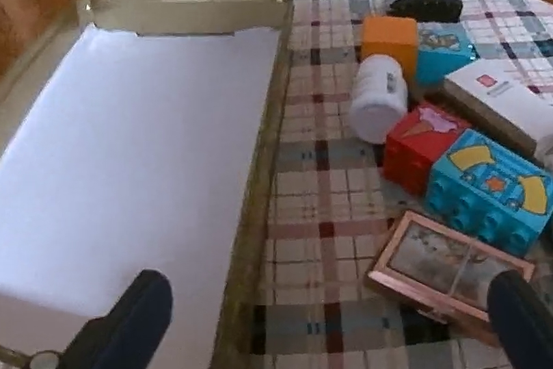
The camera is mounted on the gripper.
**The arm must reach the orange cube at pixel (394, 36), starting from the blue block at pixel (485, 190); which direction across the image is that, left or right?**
Left

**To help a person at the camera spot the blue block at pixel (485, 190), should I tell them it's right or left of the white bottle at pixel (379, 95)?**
Right

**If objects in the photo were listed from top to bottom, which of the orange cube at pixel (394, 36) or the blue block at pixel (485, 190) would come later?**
The blue block

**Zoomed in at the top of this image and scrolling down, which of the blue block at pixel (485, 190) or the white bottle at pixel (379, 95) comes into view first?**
The white bottle

